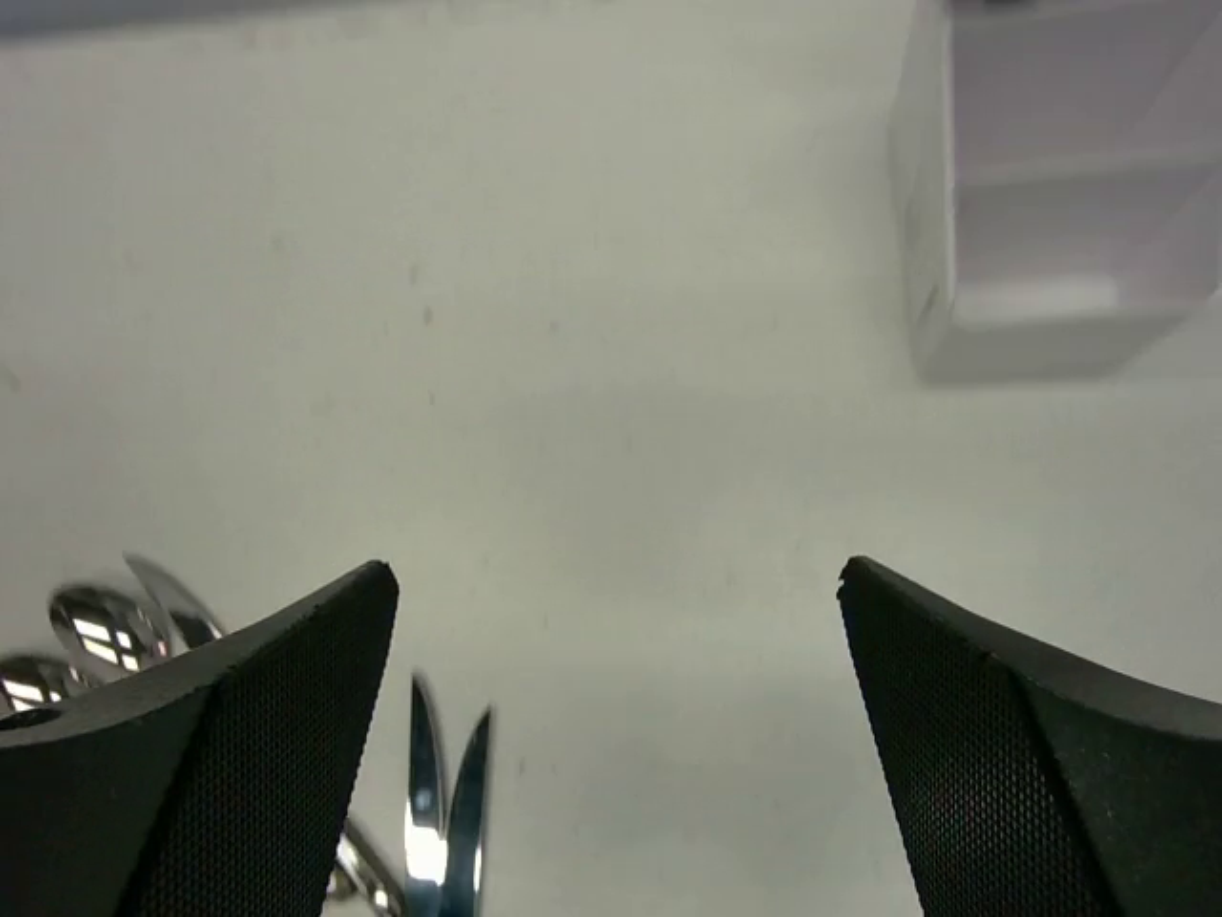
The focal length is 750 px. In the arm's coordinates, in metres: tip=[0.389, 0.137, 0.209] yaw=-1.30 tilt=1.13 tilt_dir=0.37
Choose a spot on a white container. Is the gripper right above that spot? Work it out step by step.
White container: at (1056, 188)
Where the gripper would land: (711, 615)
Gap right in the image: about 0.137 m
Gap up in the image: about 0.148 m
Image right, in the arm's axes = (cos(yaw), sin(yaw)) = (cos(-1.30), sin(-1.30)) = (0.267, -0.964)
Image up, in the arm's axes = (-sin(yaw), cos(yaw)) = (0.964, 0.267)
Move = gap right * image right + gap up * image up = 0.137 * (0.267, -0.964) + 0.148 * (0.964, 0.267) = (0.179, -0.093) m
New position = tip + move = (0.389, 0.137) + (0.179, -0.093) = (0.568, 0.044) m
Distance to move = sqrt(0.179^2 + (-0.093)^2) = 0.202 m
Lined up (within 0.02 m)? 0.202 >= 0.02, so no
